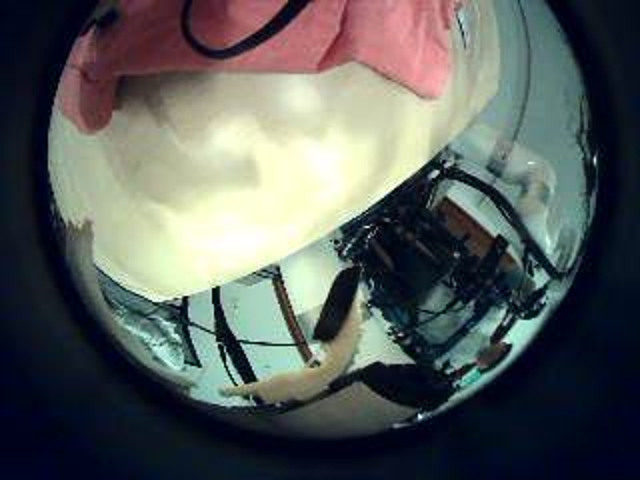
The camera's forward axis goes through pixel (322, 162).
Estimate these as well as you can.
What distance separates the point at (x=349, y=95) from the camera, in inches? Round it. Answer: 4 in.
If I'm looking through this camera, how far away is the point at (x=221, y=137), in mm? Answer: 81 mm.
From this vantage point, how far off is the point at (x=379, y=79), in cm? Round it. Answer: 11 cm.
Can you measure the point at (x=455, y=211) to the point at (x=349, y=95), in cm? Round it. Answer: 174 cm.
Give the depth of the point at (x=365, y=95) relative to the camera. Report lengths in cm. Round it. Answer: 11 cm.
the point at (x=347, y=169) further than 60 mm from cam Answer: Yes.
